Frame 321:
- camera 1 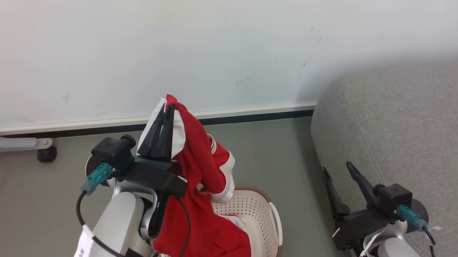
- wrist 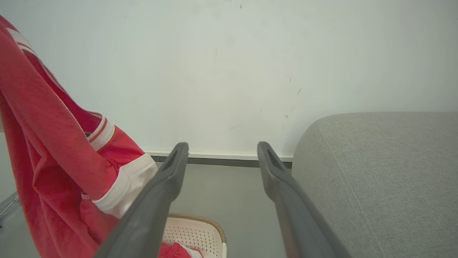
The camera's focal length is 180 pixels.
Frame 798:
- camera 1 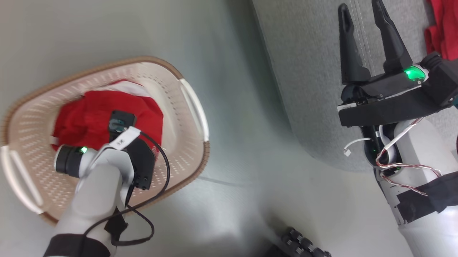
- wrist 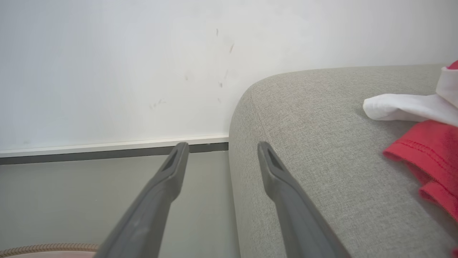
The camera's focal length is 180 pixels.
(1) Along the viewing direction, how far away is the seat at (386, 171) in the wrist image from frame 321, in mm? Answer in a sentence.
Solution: The depth is 268 millimeters.
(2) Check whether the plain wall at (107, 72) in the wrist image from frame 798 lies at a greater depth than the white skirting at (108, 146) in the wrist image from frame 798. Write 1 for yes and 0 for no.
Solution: 0
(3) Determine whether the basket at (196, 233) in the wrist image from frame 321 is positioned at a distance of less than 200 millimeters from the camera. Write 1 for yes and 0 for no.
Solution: 0
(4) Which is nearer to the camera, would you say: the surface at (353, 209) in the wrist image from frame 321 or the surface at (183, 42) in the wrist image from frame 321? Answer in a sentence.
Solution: The surface at (353, 209) in the wrist image from frame 321 is in front.
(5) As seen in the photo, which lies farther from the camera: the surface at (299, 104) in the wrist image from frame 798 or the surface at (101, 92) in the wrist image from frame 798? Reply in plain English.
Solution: The surface at (101, 92) in the wrist image from frame 798, I'd say.
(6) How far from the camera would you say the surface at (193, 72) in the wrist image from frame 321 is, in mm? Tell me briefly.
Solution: About 588 millimeters from the camera.
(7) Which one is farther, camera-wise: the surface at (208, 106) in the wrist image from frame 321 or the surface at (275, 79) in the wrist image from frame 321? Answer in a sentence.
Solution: My answer is the surface at (208, 106) in the wrist image from frame 321.
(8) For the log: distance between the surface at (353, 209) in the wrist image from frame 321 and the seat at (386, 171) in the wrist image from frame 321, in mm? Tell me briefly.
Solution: Just about 82 millimeters.
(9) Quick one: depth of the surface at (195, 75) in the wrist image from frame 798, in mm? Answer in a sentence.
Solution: Its depth is about 447 millimeters.
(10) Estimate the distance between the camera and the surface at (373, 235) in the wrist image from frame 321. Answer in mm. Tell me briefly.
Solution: Roughly 221 millimeters from the viewpoint.
